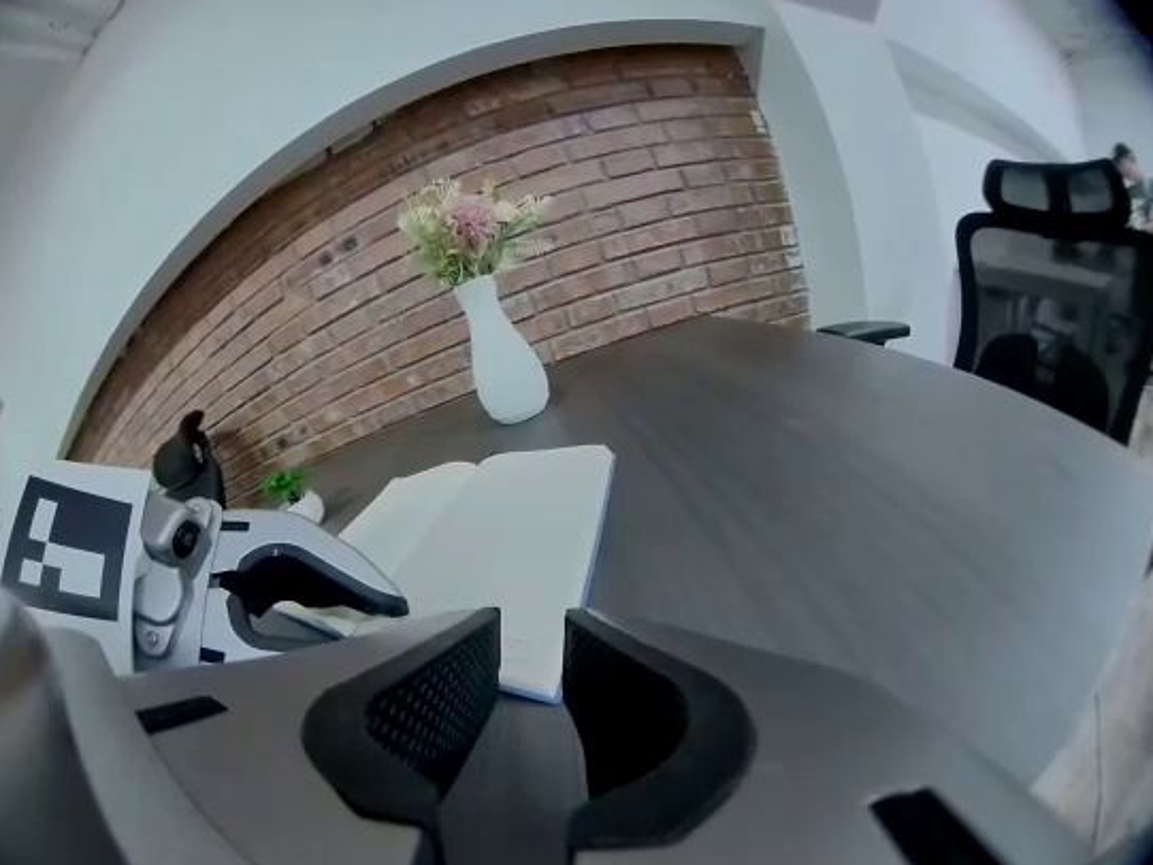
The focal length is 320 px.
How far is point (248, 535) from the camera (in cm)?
13.9
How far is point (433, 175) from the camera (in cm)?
56.7
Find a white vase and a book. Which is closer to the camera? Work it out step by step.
White vase: pixel (508, 373), depth ≈ 43.4 cm
Book: pixel (504, 531), depth ≈ 24.0 cm
Compare the depths: 24.0 < 43.4
Closer: book
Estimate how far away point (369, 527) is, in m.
0.329
